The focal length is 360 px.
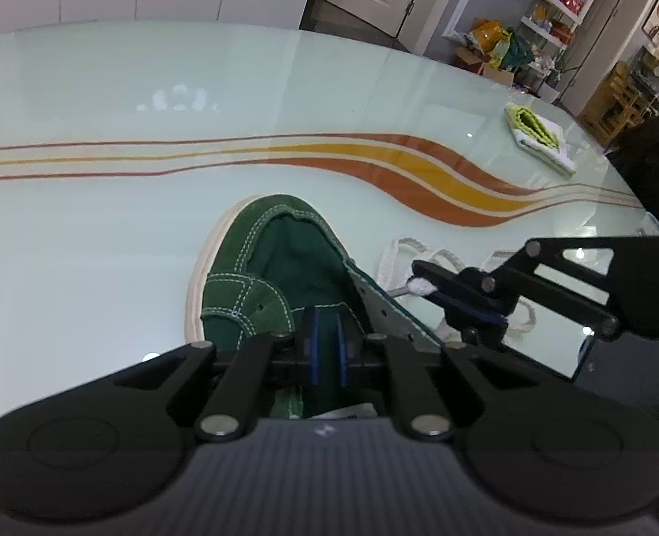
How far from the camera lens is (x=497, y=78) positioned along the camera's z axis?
1951 mm

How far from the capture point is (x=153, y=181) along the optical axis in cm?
25.4

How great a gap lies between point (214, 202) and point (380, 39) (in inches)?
93.16

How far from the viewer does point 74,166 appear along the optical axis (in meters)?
0.236

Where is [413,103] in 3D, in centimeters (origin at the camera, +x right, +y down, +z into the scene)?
(12.2, -23.2, 46.7)

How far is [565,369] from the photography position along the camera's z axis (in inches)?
10.86

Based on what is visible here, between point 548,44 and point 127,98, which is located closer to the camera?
point 127,98

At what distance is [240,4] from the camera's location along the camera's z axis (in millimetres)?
1229

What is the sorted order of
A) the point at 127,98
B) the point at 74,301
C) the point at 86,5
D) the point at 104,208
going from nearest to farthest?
the point at 74,301 < the point at 104,208 < the point at 127,98 < the point at 86,5

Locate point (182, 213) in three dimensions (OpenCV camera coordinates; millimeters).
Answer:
(-108, -38, 247)

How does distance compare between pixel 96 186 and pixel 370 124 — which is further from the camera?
pixel 370 124

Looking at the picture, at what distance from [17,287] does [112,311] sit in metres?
0.075

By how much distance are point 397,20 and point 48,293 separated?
103.45 inches

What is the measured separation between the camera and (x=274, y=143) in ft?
1.056

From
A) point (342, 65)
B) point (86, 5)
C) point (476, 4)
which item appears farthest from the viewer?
point (476, 4)

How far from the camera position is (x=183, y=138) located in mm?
290

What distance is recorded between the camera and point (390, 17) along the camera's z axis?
2.071 m

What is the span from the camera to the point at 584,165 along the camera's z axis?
0.610 metres

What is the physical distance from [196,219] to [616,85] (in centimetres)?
403.1

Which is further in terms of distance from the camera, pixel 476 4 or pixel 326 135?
pixel 476 4

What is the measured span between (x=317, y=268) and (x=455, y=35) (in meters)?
2.436

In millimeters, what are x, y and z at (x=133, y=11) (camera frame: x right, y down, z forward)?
(-861, -1099, 1104)

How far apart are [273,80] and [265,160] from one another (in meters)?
0.158
